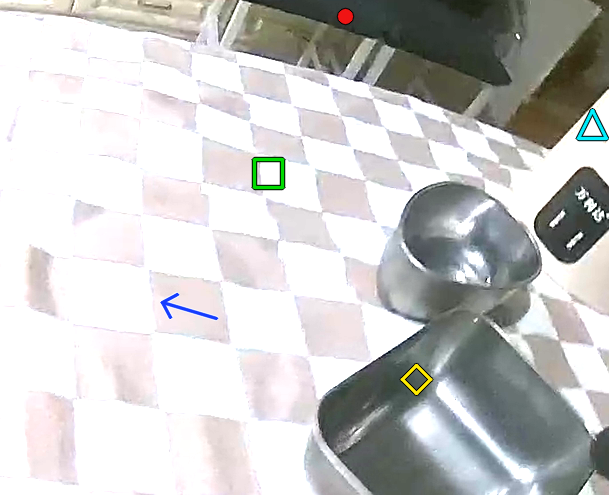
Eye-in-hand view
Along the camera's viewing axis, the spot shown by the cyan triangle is 45cm out.
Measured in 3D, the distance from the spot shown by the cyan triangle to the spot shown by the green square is 23cm.
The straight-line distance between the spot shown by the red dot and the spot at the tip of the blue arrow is 155cm.
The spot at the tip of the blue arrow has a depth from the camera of 32cm.
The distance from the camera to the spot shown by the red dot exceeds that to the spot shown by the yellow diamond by 138cm.
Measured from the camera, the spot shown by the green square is 42cm away.
